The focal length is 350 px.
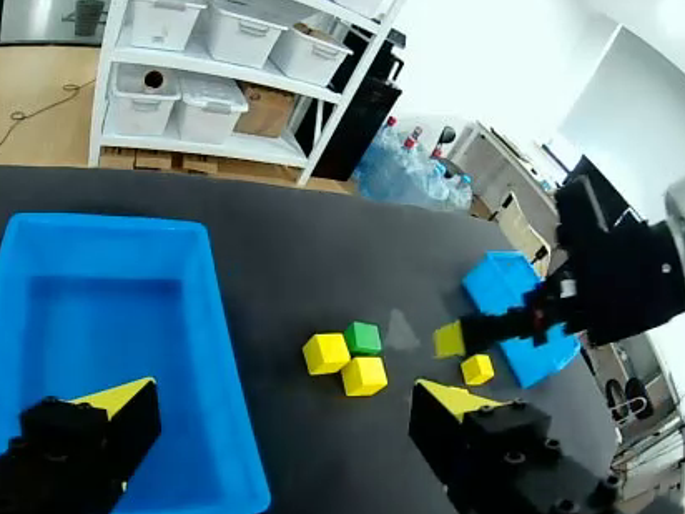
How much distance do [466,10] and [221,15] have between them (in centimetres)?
176.8

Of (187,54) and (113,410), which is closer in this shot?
(113,410)

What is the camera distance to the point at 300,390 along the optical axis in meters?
0.306

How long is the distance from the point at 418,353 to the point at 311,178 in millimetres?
1651

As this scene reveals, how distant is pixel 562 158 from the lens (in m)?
3.095

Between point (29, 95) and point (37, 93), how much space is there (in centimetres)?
5.3

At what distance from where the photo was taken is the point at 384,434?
1.044ft

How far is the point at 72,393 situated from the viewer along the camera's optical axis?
18.9 cm

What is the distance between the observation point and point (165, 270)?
0.960 feet

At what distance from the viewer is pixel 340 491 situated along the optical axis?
0.839ft

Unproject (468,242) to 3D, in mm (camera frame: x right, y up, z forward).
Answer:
(277, 32, 736)

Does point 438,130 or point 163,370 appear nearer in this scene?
point 163,370

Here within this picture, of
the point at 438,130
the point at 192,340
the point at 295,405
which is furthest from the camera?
the point at 438,130

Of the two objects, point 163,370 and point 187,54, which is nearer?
point 163,370

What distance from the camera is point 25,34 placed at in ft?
4.286

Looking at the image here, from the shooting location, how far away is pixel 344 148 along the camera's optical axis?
191.4 cm

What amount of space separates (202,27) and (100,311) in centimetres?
149.4

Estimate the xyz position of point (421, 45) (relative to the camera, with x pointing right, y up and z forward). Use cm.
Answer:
(58.3, 139.4, 200.5)

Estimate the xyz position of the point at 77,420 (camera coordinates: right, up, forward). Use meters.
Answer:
(-0.057, -0.037, 0.055)

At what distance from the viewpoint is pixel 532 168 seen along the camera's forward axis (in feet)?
7.012

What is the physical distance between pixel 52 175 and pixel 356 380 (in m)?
0.410

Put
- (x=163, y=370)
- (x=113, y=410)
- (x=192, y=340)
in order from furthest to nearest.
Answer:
(x=192, y=340) > (x=163, y=370) > (x=113, y=410)

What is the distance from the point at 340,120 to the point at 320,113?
17.8cm
